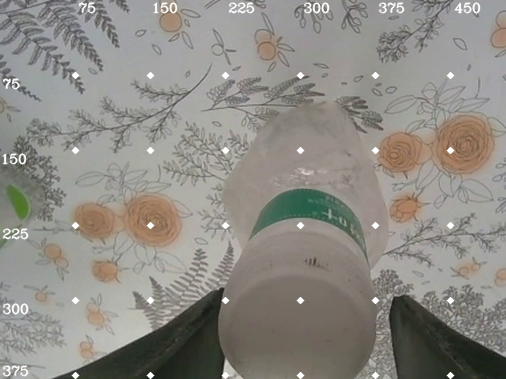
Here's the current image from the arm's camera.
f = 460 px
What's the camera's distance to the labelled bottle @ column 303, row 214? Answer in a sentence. The labelled bottle @ column 303, row 214 sits about 15.1 cm away.
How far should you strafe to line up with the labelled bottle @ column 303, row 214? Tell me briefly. 0.2 cm to the left or so.
